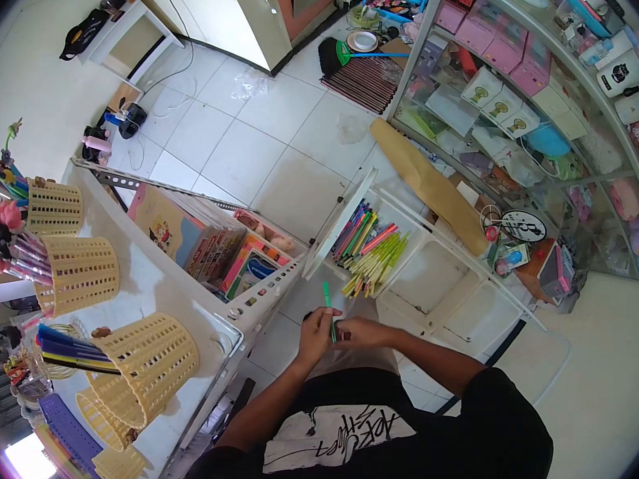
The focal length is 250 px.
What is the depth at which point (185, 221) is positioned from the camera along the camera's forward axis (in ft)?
1.44

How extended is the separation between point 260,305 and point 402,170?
1.10 metres

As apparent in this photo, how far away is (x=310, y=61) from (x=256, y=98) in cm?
39.5

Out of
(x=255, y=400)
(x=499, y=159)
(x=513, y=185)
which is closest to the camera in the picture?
(x=255, y=400)

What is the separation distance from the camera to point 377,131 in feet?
3.84

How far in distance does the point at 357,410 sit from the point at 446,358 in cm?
23.2

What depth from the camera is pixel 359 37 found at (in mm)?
1101

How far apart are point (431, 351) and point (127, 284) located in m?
0.53

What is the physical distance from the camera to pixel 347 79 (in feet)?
3.99

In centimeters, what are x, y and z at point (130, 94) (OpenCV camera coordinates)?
(-144.8, -108.8, 124.2)

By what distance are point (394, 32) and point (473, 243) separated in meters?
1.38

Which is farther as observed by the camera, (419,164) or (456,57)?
(419,164)

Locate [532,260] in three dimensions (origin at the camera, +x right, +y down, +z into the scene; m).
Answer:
(1.167, 0.128, 0.996)

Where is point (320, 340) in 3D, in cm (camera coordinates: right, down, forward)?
(0.1, 20.5, 47.5)

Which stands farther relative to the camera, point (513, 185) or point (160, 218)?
point (513, 185)

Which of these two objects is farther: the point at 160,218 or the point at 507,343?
the point at 507,343

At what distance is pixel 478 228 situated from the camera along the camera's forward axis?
1.12m

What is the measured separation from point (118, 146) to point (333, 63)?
64.27 inches

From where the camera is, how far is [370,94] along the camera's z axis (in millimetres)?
1208

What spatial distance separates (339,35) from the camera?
46.36 inches

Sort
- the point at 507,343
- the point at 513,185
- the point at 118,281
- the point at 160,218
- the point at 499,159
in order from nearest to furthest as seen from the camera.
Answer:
the point at 118,281 < the point at 160,218 < the point at 499,159 < the point at 513,185 < the point at 507,343

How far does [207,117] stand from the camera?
1291 millimetres

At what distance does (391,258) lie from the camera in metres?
0.83
